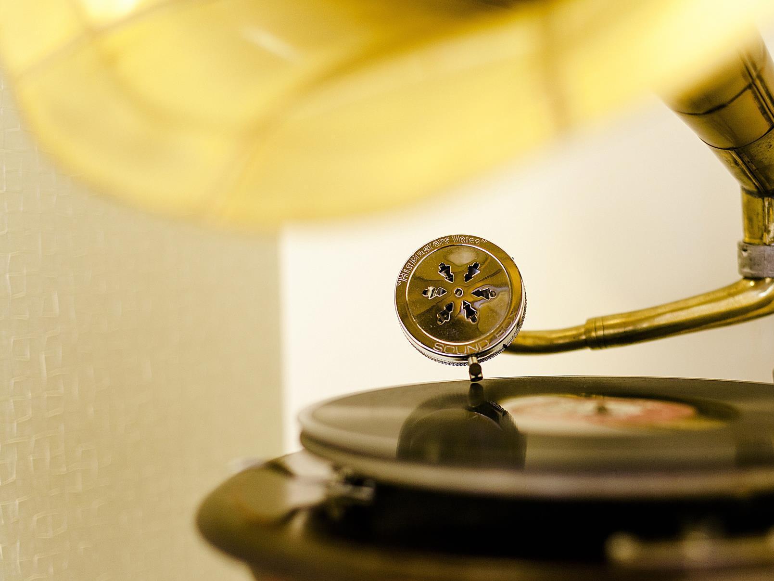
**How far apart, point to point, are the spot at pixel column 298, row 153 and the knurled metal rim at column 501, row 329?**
16.8 centimeters

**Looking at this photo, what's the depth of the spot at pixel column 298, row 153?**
43.2 centimeters

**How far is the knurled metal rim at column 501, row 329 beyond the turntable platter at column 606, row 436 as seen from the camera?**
10.8 centimeters

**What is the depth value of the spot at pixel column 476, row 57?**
39.1 centimeters

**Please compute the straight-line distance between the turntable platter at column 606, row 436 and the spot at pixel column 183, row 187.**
18.5 centimeters

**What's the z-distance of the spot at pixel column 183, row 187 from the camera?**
42.4 centimeters

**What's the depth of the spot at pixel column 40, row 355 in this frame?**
72.7 centimeters

